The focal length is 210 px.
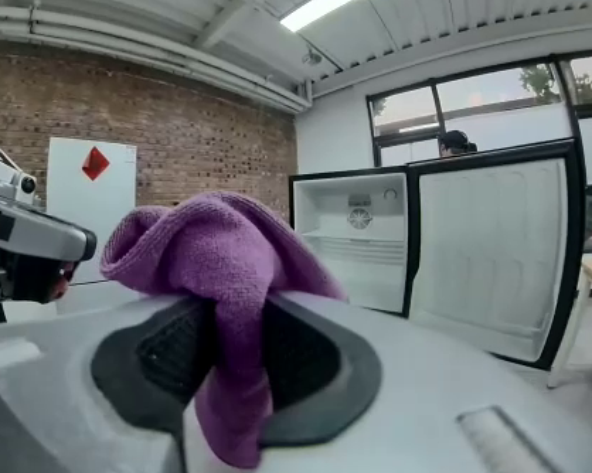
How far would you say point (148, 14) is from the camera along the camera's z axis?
2.995ft

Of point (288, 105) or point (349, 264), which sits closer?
point (349, 264)

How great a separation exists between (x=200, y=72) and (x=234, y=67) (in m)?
0.364

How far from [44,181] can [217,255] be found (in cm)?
189.9

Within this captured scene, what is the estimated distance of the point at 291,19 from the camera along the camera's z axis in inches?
42.47

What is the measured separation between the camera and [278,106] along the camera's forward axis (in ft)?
8.759

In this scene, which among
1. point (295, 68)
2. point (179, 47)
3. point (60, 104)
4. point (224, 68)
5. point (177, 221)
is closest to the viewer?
point (177, 221)

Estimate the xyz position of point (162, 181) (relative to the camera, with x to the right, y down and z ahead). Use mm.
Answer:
(-1201, -460, 1648)

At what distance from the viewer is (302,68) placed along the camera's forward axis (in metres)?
2.310

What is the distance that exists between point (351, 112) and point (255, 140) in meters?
1.419

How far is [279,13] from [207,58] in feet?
2.641

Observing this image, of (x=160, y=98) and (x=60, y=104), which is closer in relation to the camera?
(x=60, y=104)

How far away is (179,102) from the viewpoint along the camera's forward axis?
162.5 cm

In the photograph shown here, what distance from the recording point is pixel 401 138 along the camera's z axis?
2610mm

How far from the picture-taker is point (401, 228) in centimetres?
75.7

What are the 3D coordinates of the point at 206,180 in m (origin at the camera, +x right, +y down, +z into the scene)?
(-0.922, -0.564, 2.039)

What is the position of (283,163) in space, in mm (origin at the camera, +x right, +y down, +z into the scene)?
(-149, -1065, 3068)

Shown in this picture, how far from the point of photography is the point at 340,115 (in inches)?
110.50

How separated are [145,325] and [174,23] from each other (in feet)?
7.915

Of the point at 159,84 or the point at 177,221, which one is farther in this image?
the point at 159,84

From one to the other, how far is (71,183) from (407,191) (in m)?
1.427

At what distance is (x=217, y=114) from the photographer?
79.51 inches

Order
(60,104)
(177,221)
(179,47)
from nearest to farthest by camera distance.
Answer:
(177,221), (60,104), (179,47)
